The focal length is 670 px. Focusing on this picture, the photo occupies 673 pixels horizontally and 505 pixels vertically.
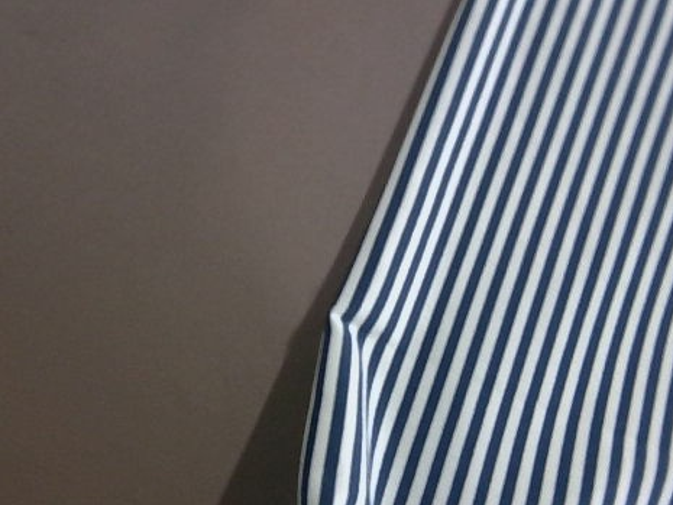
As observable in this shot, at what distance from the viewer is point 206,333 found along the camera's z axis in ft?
0.593

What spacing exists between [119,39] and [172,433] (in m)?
0.110

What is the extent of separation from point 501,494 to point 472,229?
0.242ft

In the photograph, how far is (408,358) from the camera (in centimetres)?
18.5

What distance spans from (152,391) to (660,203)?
0.157 metres

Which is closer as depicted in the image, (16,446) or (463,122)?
(16,446)

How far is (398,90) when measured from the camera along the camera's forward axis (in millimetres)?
197

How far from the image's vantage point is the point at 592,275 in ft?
0.650

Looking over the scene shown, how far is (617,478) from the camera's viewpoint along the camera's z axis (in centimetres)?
19.1

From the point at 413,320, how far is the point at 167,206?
0.246 ft

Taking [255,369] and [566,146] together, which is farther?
[566,146]

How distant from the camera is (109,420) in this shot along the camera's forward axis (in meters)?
0.175

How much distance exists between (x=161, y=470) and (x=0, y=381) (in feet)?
0.159

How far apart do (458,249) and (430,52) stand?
58 millimetres

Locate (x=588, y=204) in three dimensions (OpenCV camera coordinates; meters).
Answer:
(0.073, -0.014, 0.200)

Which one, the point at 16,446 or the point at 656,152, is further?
the point at 656,152

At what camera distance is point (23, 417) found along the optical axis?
17.2 cm

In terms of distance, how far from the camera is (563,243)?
0.197 metres

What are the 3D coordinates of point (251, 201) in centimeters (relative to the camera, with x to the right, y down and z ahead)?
(-2.4, -1.4, 18.7)

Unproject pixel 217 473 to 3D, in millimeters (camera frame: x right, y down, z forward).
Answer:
(-31, 59, 175)

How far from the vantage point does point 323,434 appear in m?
0.165
